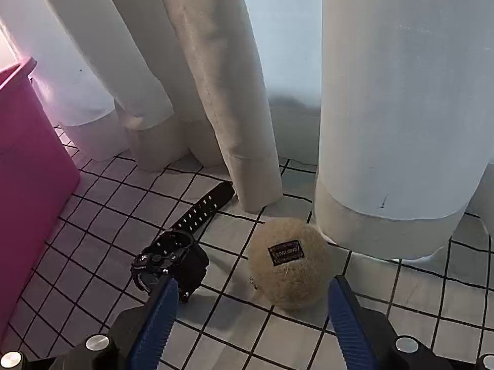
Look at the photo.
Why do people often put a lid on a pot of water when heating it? The lid keeps heat in, so the water boils faster.
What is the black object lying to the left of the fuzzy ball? A black wristwatch
What width must the gripper clear to close on the beige fluffy pom-pom at (290, 263), in mm? Leave out the unit. 64
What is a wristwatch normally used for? It is worn on the wrist to tell the time.
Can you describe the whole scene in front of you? A black watch and a fuzzy beige ball with a dark label lie on a white surface with a black grid pattern. Pale curtain-like fabric hangs in folds behind them, and part of a pink object shows at the left edge. The dark tips of your gripper reach in from the bottom.
